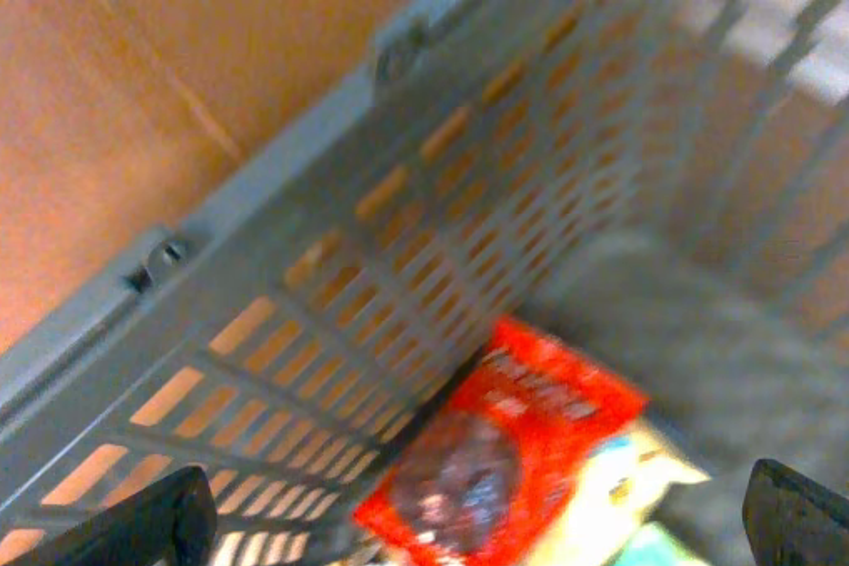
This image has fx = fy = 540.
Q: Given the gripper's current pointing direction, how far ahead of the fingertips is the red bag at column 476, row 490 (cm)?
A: Close to 16.3 centimetres.
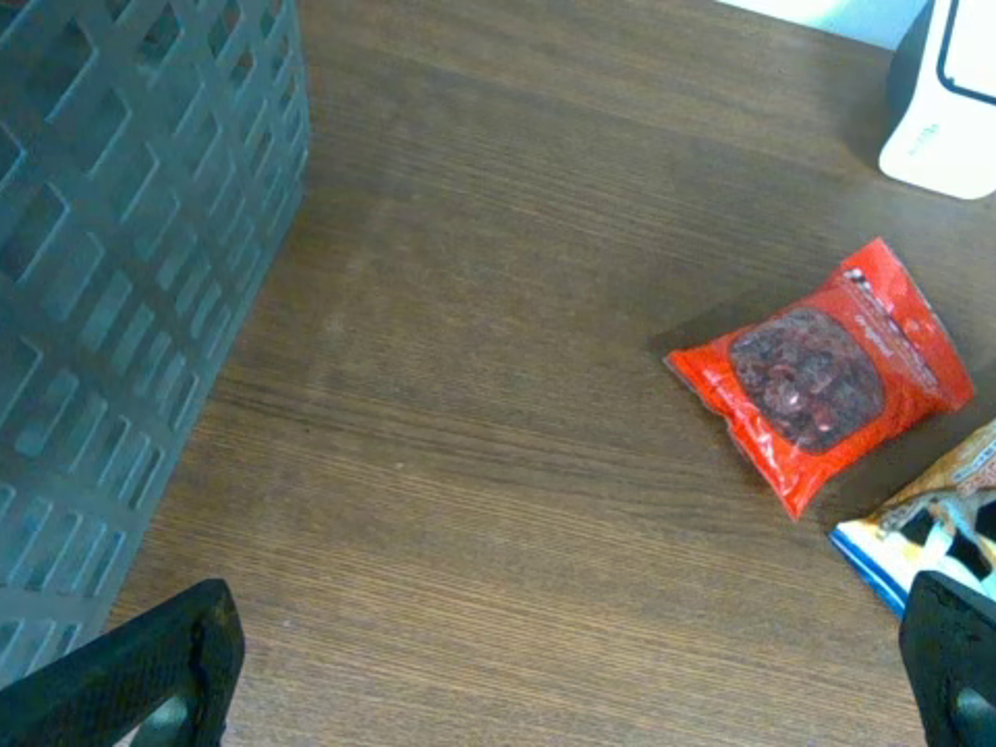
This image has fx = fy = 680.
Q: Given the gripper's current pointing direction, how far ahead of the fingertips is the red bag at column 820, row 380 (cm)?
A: Close to 27.1 centimetres.
